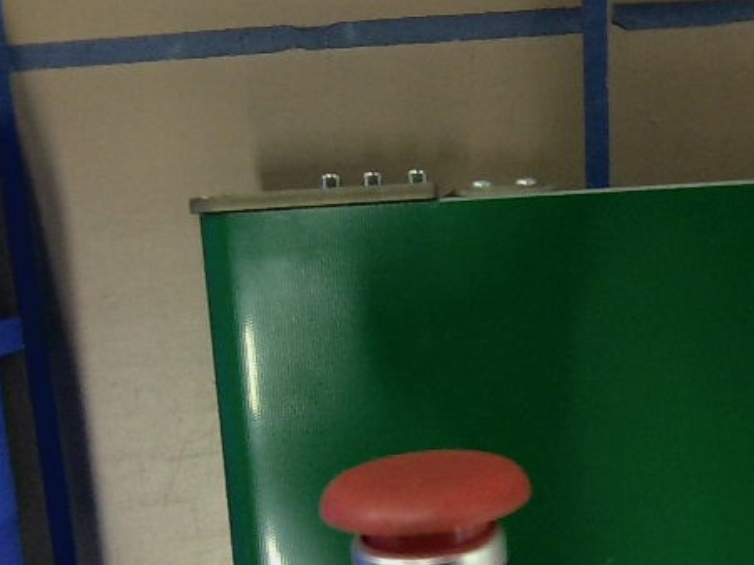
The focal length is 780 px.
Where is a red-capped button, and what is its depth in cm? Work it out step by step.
Location: (420, 493)
Opposite edges: (323, 495), (529, 495)
Span in the image = 529 - 323 = 206 px
Actual span: about 4.3 cm
Distance from the camera = focal length * actual span / span in the image = 780 * 4.3 / 206 = 16.3 cm
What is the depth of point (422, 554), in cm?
14.7
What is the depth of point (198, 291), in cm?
32.6
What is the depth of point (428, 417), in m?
0.265
